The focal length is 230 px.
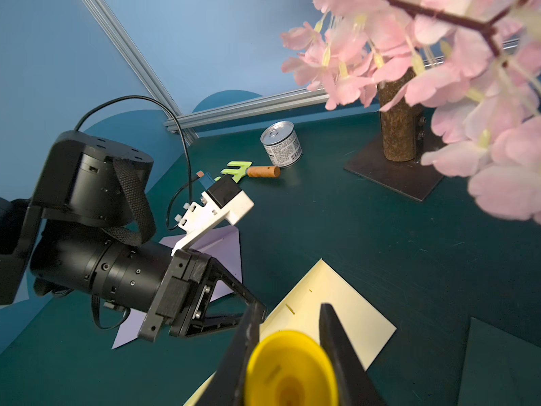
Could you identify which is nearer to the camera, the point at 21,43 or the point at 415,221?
the point at 415,221

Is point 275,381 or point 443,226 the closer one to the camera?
point 275,381

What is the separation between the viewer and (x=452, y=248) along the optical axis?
26.2 centimetres

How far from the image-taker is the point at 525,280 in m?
0.215

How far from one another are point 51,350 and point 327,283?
0.499m

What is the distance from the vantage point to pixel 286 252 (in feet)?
1.175

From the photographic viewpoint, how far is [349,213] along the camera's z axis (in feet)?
1.168

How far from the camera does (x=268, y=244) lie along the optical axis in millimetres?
384

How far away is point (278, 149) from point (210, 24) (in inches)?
13.99

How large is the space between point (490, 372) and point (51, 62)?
887mm

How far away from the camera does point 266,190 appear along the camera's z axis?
0.481 metres

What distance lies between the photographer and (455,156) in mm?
110

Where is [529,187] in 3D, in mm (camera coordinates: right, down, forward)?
(103, -6, 83)

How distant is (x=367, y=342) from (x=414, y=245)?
0.412ft

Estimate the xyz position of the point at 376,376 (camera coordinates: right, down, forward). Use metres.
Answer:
(0.103, 0.155, 0.222)

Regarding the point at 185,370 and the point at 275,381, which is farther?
the point at 185,370

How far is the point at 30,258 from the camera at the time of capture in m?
0.190

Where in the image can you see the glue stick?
(288, 369)
